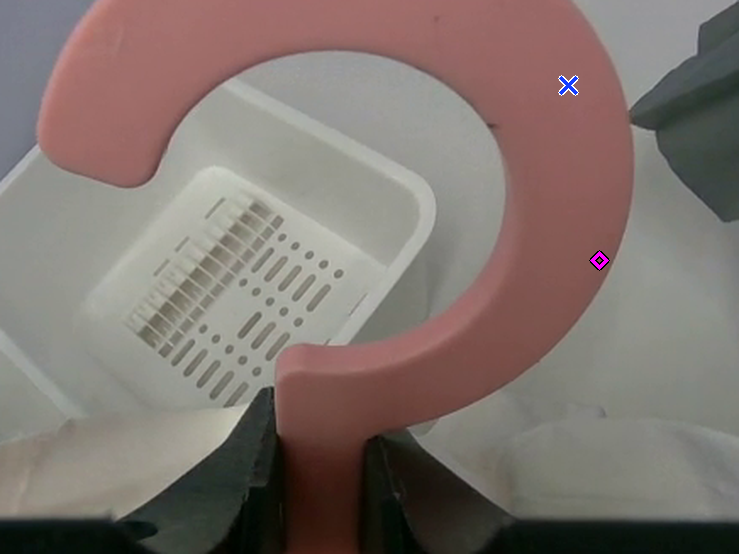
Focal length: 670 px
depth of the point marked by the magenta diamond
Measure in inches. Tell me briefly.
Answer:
Maybe 3.8 inches.
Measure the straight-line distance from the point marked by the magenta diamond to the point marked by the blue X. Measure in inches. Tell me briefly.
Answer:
Straight line: 1.1 inches.
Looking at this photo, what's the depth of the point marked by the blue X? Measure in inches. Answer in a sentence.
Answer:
The camera is 3.2 inches from the point marked by the blue X.
